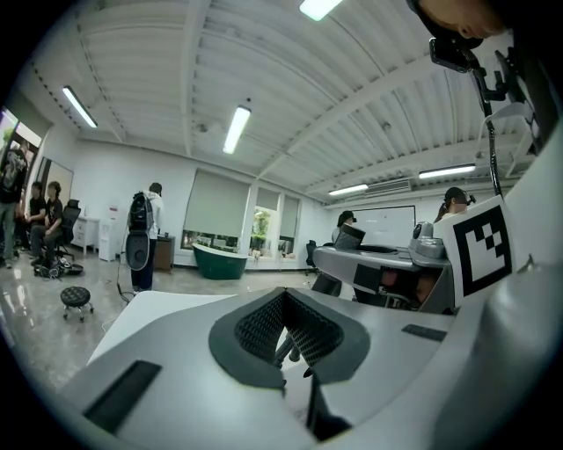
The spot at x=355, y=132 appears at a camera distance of 70.0 in.
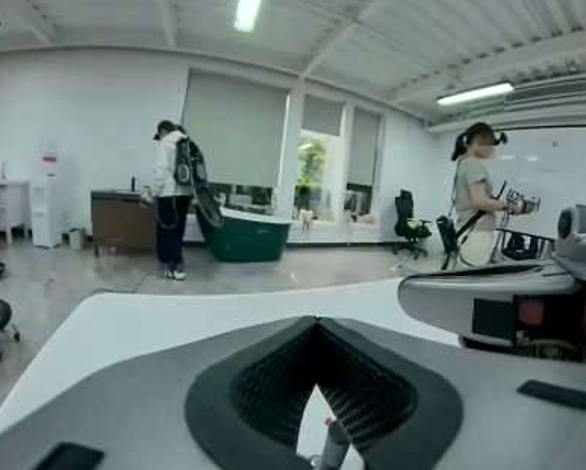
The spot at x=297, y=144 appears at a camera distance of 134.7 in.
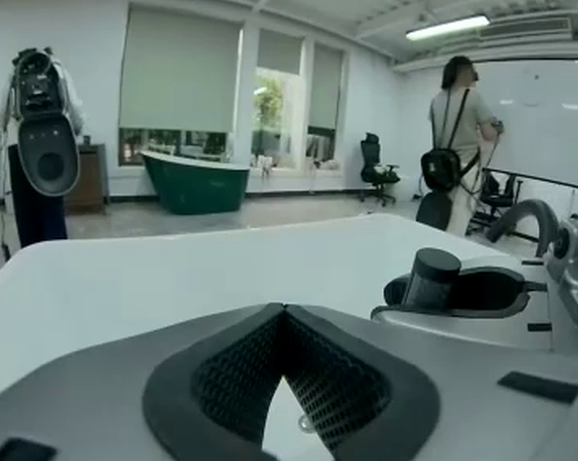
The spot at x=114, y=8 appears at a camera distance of 70.1 in.
